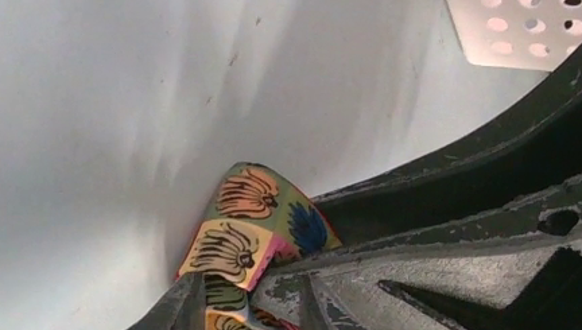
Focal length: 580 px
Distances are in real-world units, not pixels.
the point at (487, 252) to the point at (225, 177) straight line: 78 millimetres.
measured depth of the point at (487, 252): 147 millimetres.
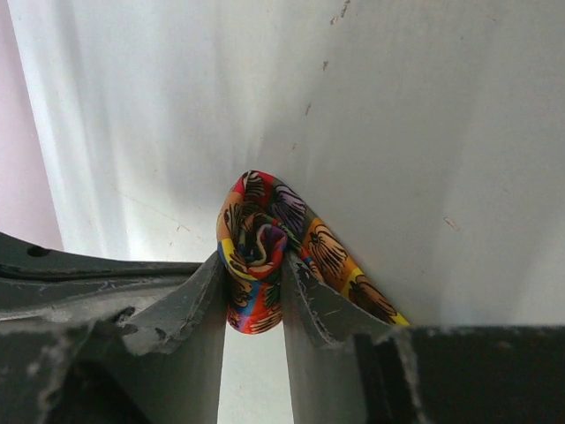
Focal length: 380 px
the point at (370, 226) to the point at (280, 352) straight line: 87 millimetres.
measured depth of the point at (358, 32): 107 millimetres.
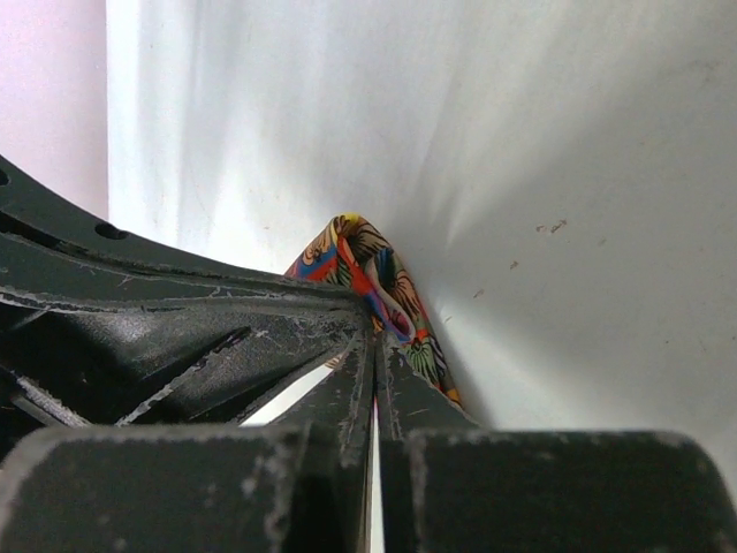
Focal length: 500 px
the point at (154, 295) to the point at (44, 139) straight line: 497 millimetres.
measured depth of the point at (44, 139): 514 millimetres.
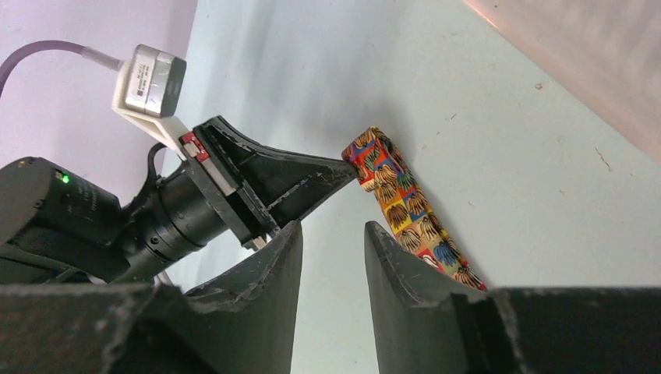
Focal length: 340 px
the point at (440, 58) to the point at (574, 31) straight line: 84 millimetres.
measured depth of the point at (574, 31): 198 millimetres.
